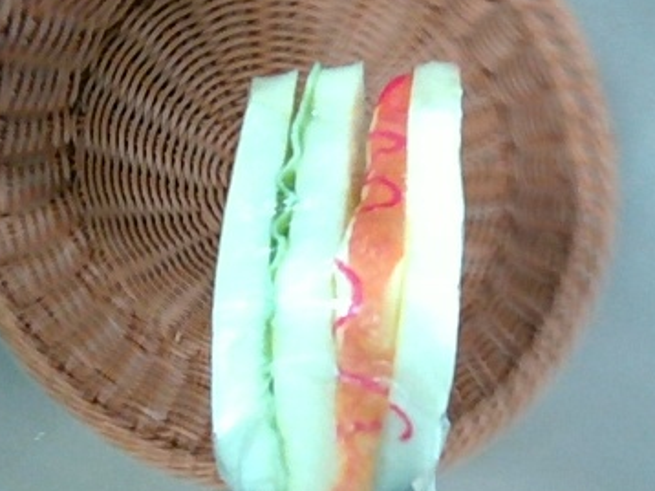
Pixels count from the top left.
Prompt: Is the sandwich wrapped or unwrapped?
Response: Wrapped in clear plastic

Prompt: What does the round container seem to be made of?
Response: Woven wicker

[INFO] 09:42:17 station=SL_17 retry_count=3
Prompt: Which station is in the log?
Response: SL_17

Prompt: Camera-wise, the sandwich located at (337, 332) or the spot at (430, 79), which is closer?
Response: The sandwich located at (337, 332).

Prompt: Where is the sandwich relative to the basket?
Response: The sandwich is in or just above the basket.

